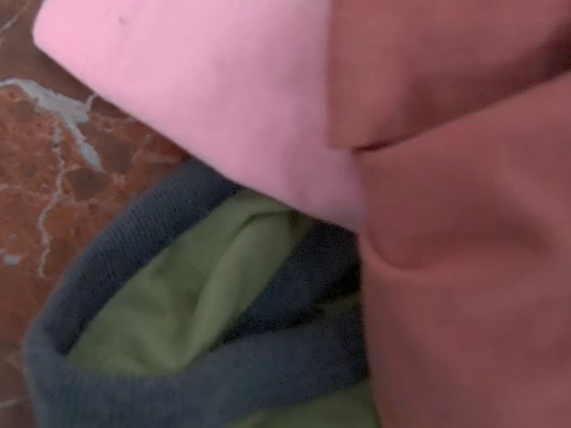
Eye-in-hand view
Depth of the spot at (275, 294) from the viewer? Roughly is fine.
Approximately 117 mm
From the camera, how far is the spot at (374, 101)? Roughly is fine.
Approximately 84 mm
Distance from the spot at (374, 101) to the spot at (179, 201)? Roughly is fine.
Approximately 50 mm
Say how far the spot at (422, 310) is from the spot at (54, 25). Roughly is fine.
Approximately 98 mm
Calculate the distance from the spot at (275, 294) to the spot at (5, 359). Roughly is fine.
Approximately 69 mm
Tell me by how much the spot at (179, 201) is farther from the camera than the spot at (523, 325). Roughly is fine.
Approximately 21 mm
